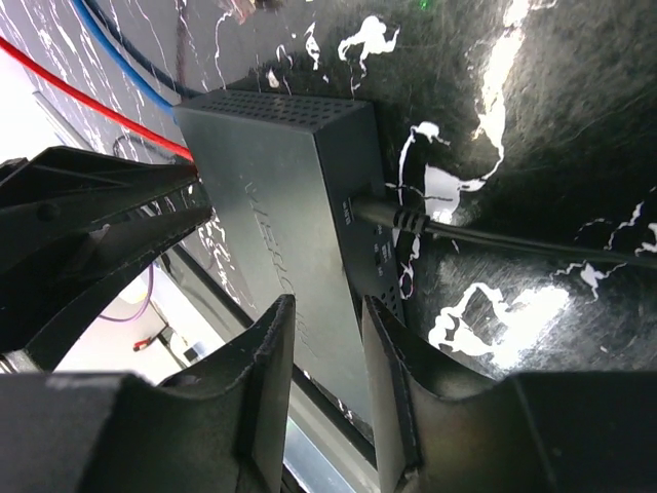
[request] how far away is point (422, 64) from the black round plug at (385, 216)
I need it in cm. A rough figure will do. Tell me briefly.
[reply] 4 cm
[request] Can you tell me whether point (256, 180) or the black round plug at (385, 216) is closer to the camera? Tell me briefly.
[reply] That's the black round plug at (385, 216).
[request] Tell which is farther away: point (317, 390) or point (584, 173). Tell me briefly.
[reply] Point (317, 390) lies farther out.
[request] Who's closer to the camera, point (18, 249) or point (422, 64)? Tell me briefly.
[reply] It looks like point (422, 64) is nearer.
